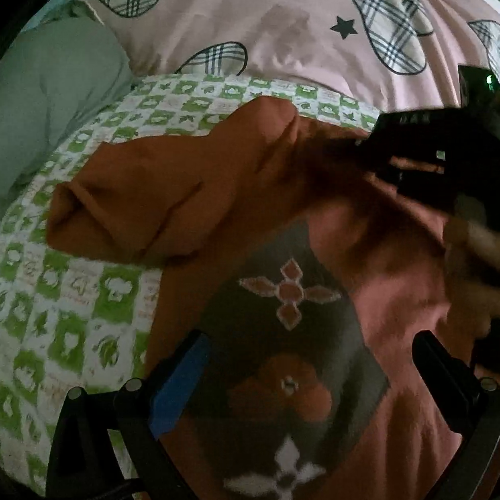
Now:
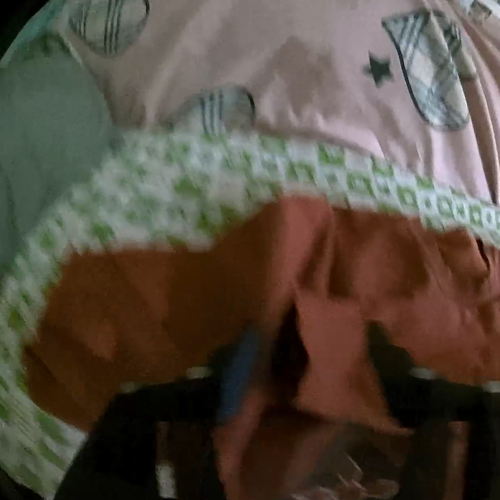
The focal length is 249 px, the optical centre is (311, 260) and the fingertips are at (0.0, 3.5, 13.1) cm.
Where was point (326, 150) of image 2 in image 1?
[302, 87]
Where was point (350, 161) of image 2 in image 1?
[322, 94]
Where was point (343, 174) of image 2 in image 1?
[316, 103]
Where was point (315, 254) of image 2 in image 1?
[285, 136]
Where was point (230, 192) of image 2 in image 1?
[225, 107]
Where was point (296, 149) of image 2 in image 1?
[279, 86]
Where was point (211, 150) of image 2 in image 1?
[212, 85]
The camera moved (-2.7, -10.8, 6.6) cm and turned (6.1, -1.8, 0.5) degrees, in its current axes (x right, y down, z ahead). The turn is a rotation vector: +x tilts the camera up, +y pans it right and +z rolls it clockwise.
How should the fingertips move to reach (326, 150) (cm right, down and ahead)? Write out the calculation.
Same point in image 1: (302, 87)
Lens distortion: too large to triangulate
Depth by eye ≈ 32.1 cm
Right of the camera ≈ 2.1 cm
Down from the camera ≈ -15.3 cm
Offset = (right, down, depth) − fingertips = (2.1, -15.3, 32.1) − (0.0, 3.5, 13.1) = (2.1, -18.8, 19.0) cm
Between the fingers? no
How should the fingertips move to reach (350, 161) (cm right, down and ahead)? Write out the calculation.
Same point in image 1: (322, 94)
Lens distortion: too large to triangulate
Depth by eye ≈ 32.5 cm
Right of the camera ≈ 5.4 cm
Down from the camera ≈ -13.9 cm
Offset = (right, down, depth) − fingertips = (5.4, -13.9, 32.5) − (0.0, 3.5, 13.1) = (5.4, -17.4, 19.4) cm
Between the fingers? no
